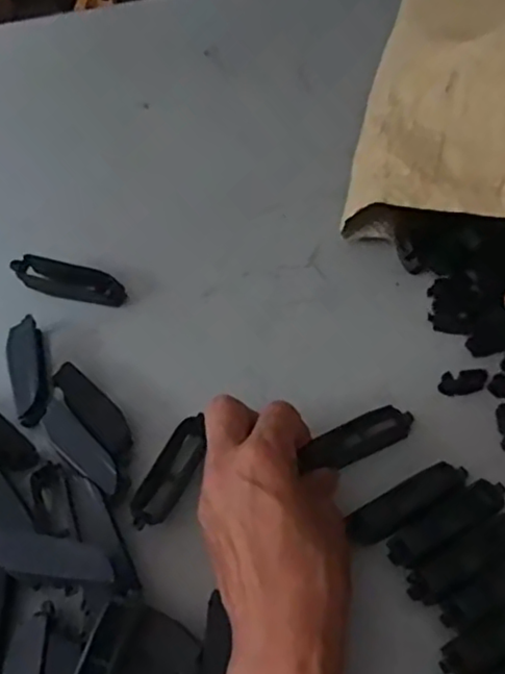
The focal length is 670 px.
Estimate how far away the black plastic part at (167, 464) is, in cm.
37.3
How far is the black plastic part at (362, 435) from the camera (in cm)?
38.3
